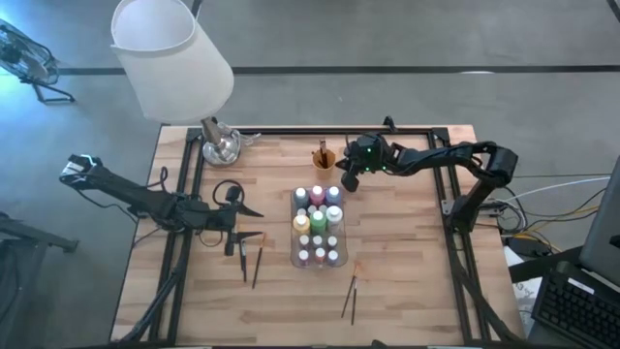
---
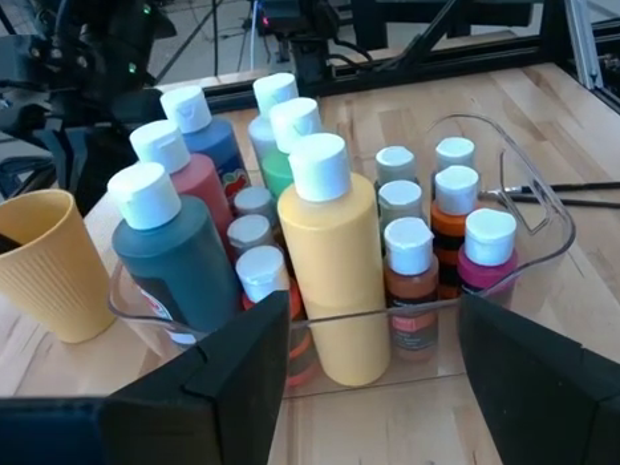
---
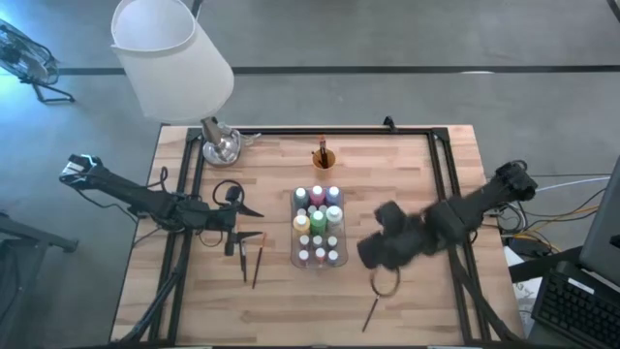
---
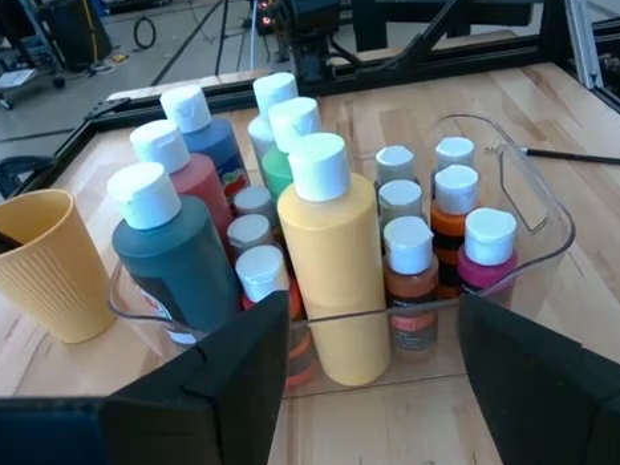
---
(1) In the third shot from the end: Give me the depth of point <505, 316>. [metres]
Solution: 0.087 m
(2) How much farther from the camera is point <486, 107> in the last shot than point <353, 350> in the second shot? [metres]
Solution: 0.302 m
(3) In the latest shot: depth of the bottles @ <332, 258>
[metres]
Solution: 0.208 m
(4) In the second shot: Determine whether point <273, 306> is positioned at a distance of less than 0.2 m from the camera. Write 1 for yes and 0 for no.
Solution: 1
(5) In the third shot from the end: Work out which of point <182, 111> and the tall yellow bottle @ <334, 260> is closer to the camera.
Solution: the tall yellow bottle @ <334, 260>
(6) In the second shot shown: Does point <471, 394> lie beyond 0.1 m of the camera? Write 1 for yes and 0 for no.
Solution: 1
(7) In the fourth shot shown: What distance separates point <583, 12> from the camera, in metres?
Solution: 0.551 m
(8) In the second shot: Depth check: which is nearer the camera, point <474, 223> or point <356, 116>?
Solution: point <474, 223>
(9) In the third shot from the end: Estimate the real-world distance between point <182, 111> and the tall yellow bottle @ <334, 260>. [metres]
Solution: 0.139 m
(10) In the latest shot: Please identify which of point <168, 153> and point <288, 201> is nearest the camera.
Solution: point <288, 201>
